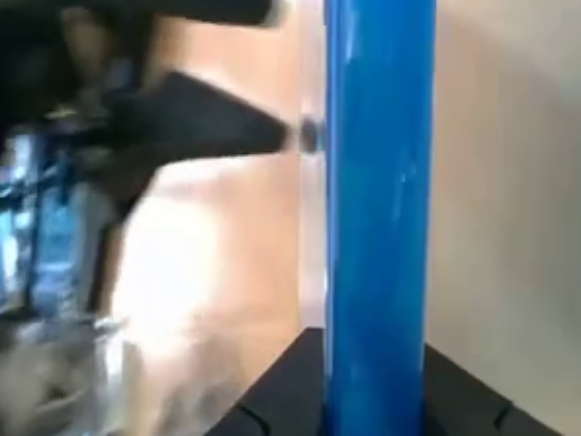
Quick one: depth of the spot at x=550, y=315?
167 millimetres.
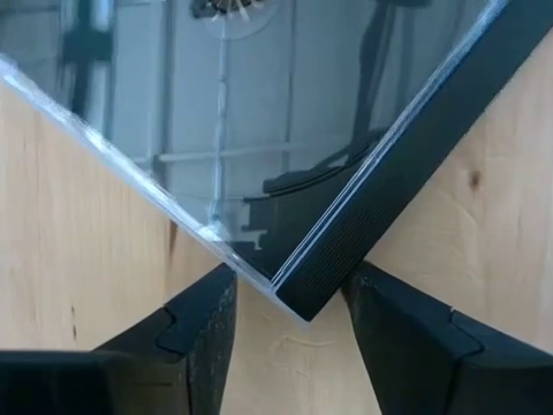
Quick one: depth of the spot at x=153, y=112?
106 millimetres.
